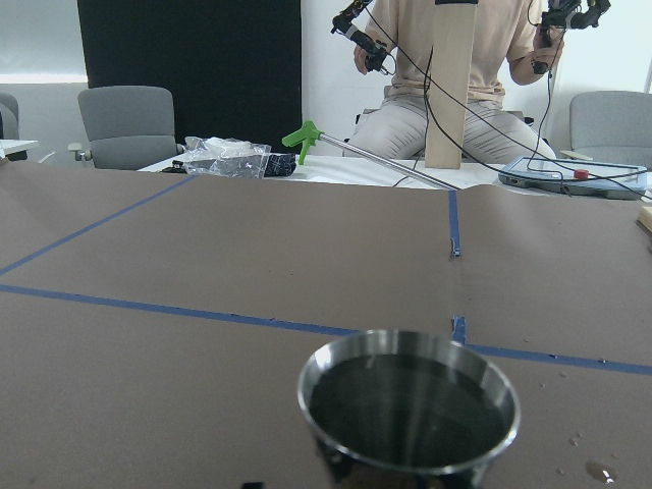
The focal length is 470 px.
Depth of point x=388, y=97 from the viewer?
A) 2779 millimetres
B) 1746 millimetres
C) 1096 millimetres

B)

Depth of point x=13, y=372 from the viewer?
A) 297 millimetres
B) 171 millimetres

A)

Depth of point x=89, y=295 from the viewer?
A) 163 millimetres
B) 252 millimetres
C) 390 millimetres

C)

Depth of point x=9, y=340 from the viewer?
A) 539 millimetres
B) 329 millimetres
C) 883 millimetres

B)

